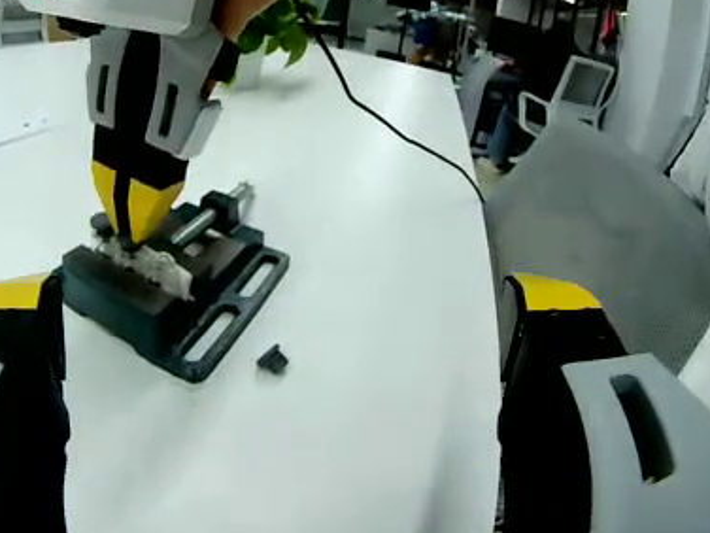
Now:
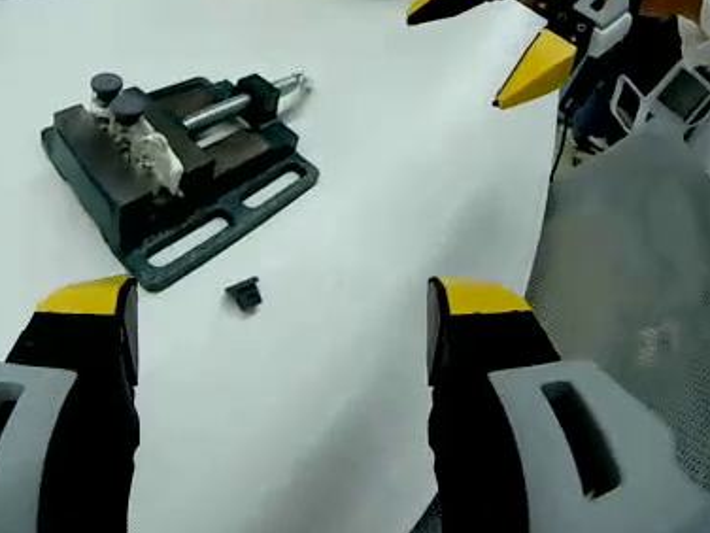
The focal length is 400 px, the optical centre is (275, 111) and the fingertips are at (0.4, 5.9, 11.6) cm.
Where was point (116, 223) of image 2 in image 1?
[150, 335]
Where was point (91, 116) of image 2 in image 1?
[95, 251]
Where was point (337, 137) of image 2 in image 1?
[291, 224]
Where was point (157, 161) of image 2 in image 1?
[165, 277]
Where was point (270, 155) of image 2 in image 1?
[247, 252]
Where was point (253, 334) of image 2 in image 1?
[290, 392]
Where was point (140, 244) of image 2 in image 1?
[173, 348]
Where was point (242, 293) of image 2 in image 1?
[271, 359]
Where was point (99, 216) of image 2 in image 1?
[128, 333]
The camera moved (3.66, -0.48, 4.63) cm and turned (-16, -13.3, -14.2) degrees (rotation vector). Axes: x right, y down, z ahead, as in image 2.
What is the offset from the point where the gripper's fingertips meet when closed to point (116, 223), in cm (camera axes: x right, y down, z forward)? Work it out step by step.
In image 1: (150, 335)
Lens distortion: too large to triangulate
Estimated depth ~ 18.0 cm
Right of the camera ~ -7.8 cm
Down from the camera ~ 5.5 cm
Offset = (right, down, depth) - fingertips = (-7.8, 5.5, 18.0) - (0.4, 5.9, 11.6) = (-8.2, -0.4, 6.4) cm
Would the fingertips close on that exact spot? no
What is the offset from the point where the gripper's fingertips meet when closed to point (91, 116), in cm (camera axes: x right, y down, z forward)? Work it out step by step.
In image 1: (95, 251)
Lens distortion: too large to triangulate
Estimated depth ~ 20.9 cm
Right of the camera ~ -10.4 cm
Down from the camera ~ 0.3 cm
Offset = (right, down, depth) - fingertips = (-10.4, 0.3, 20.9) - (0.4, 5.9, 11.6) = (-10.8, -5.6, 9.3) cm
Would the fingertips close on that exact spot? no
